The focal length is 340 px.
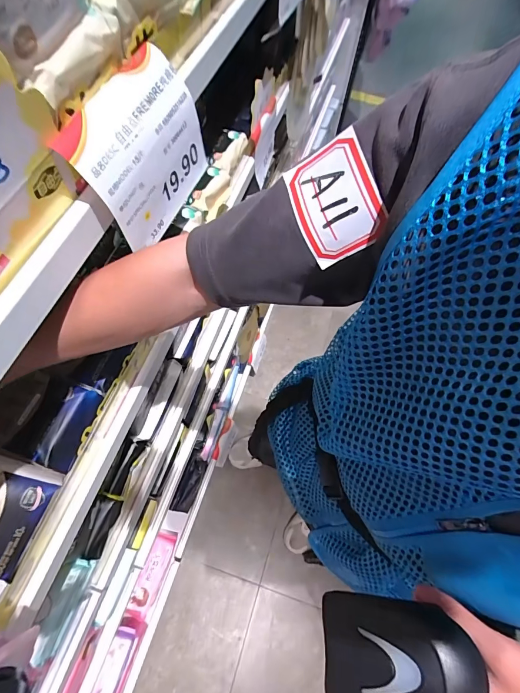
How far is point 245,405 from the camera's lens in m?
1.438

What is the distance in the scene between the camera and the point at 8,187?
0.197 metres

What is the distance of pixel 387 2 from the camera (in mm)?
1341

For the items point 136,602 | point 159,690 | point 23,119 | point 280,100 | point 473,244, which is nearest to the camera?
point 473,244

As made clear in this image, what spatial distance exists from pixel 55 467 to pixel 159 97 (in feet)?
1.192

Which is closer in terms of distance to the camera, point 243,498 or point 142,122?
point 142,122

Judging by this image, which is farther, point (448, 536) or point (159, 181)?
point (159, 181)

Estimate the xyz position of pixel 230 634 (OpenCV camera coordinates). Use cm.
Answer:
(-9.7, 96.4, 113.8)

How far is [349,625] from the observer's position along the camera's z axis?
9.25 inches

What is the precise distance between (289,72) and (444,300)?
2.577 feet

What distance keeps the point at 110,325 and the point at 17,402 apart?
17.8 cm

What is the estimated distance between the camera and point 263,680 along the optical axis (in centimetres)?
108.6

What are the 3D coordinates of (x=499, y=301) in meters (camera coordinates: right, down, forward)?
(0.124, -0.023, 0.176)

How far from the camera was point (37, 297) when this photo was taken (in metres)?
0.280

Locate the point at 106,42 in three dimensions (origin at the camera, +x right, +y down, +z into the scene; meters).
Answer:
(-0.103, -0.204, 0.229)

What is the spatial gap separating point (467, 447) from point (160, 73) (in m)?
0.349

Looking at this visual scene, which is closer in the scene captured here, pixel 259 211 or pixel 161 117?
pixel 259 211

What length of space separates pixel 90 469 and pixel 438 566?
378 millimetres

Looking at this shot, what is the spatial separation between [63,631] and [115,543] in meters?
0.126

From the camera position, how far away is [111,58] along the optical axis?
0.245 meters

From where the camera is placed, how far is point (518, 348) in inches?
6.77

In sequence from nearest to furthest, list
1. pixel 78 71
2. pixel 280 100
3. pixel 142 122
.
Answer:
pixel 78 71, pixel 142 122, pixel 280 100

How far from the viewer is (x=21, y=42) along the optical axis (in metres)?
0.182
